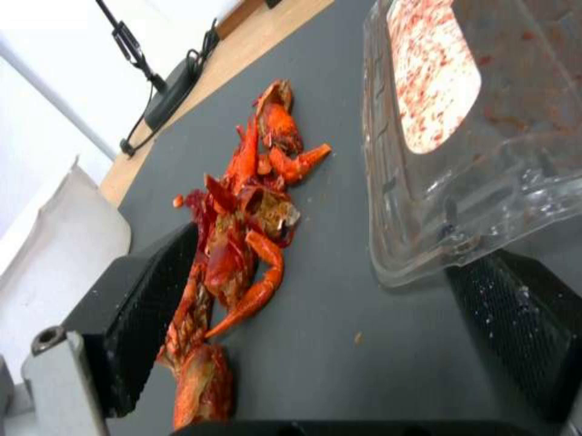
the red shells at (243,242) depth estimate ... 180 mm.
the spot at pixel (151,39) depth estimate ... 743 mm.
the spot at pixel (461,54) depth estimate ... 132 mm.
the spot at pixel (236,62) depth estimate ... 458 mm.
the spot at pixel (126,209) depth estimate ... 451 mm.
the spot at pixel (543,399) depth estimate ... 74 mm.
